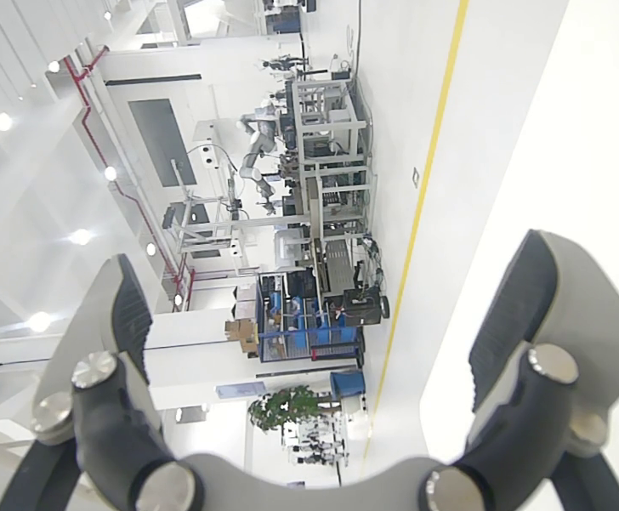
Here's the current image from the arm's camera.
Can you tell me which is farther away, the spot at x=185, y=372 or the spot at x=407, y=289? Tell me briefly. I think the spot at x=185, y=372.
depth of the spot at x=395, y=374
Tell me briefly. I'd say 4.04 m.
Camera-to-spot at x=70, y=179 range? Tell me briefly. About 5.03 m from the camera.
What's the depth of the spot at x=374, y=248 in this frame? Tell me briefly. About 4.46 m from the camera.
What's the as-the-crow-flies distance from the spot at x=185, y=372 to the spot at x=407, y=289? Tell me briefly. Straight line: 3.80 m.
Calculate the distance from the spot at x=395, y=374 to the spot at x=53, y=14. Tell me briefly. They're about 5.11 m apart.
